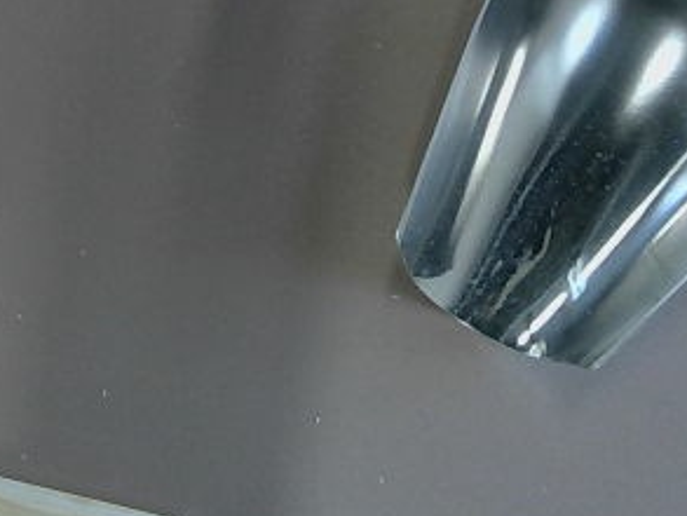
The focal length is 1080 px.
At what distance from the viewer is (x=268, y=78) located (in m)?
0.333

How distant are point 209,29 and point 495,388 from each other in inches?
5.56

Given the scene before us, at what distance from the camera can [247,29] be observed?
0.332 metres

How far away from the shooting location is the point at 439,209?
0.311 m

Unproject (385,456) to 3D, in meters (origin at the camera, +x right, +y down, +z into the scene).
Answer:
(0.013, 0.060, 0.340)

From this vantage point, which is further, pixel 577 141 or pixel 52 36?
pixel 52 36

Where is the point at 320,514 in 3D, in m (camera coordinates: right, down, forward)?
(-0.007, 0.078, 0.343)

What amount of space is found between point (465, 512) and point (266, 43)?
15.6 centimetres

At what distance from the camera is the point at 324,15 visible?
0.330m

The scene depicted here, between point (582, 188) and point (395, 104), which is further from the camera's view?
point (395, 104)

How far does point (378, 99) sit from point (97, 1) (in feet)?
0.308

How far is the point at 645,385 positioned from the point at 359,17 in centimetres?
14.1

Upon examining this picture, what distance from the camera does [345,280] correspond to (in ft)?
1.104

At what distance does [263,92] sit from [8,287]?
0.332 ft

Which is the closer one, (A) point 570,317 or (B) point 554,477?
(A) point 570,317

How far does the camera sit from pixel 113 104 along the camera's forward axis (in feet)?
1.102

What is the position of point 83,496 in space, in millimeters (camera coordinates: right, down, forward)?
(-81, 73, 345)

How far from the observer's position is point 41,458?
0.346 m

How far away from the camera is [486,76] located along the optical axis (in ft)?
0.980

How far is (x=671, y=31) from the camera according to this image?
11.90 inches

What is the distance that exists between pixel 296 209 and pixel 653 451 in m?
0.130
